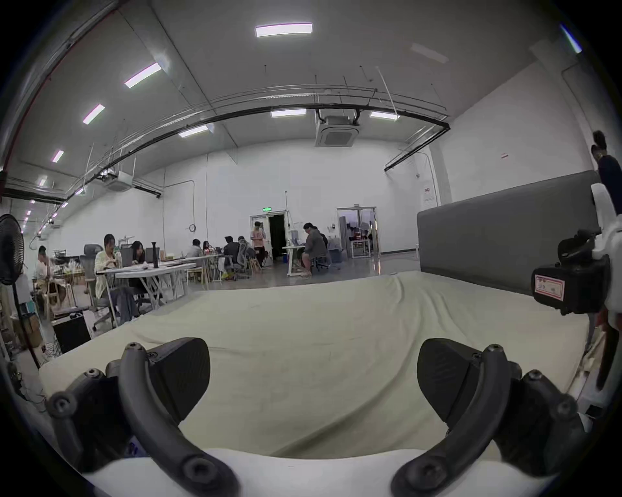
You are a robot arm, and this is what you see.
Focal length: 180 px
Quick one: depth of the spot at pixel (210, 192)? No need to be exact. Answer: approx. 6.9 m
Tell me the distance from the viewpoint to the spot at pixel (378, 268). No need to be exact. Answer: approx. 4.8 m
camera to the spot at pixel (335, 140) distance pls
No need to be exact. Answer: approx. 4.1 m
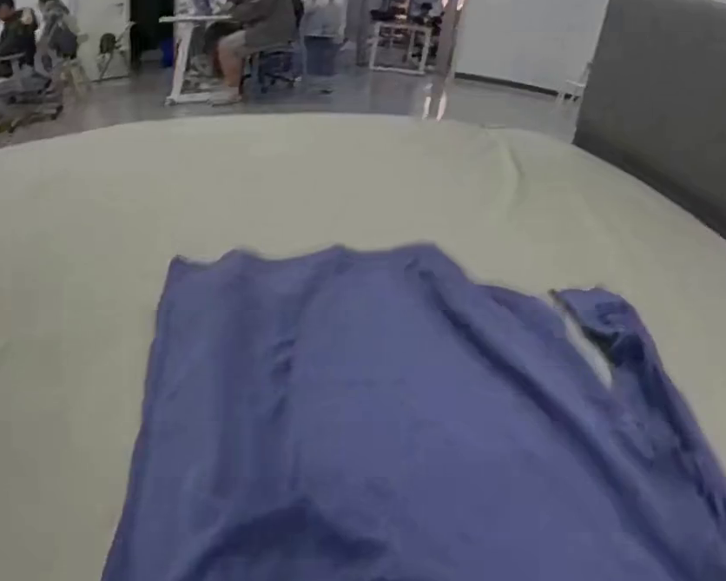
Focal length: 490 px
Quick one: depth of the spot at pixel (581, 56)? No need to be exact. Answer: approx. 7.2 m
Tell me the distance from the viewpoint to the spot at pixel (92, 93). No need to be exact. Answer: approx. 4.9 m
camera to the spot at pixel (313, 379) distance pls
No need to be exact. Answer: approx. 0.4 m
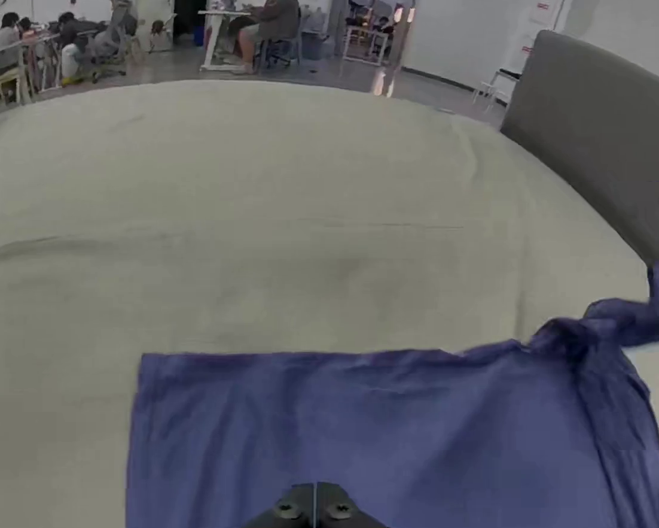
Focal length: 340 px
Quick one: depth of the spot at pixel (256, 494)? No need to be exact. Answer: approx. 0.2 m
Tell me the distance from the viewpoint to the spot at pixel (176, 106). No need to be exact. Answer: approx. 0.8 m
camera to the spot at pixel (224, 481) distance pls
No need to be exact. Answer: approx. 0.2 m
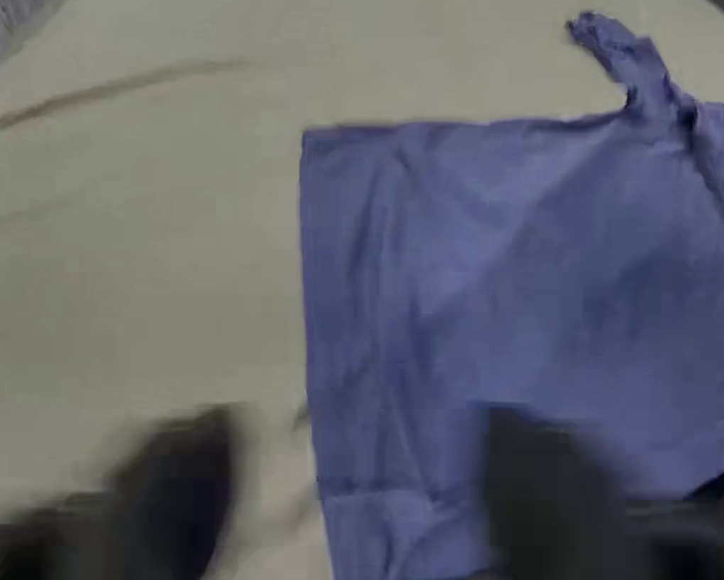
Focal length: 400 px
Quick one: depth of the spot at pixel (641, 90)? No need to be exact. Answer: approx. 0.4 m
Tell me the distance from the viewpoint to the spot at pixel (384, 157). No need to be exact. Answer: approx. 0.4 m
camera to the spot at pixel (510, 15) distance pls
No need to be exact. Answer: approx. 0.5 m
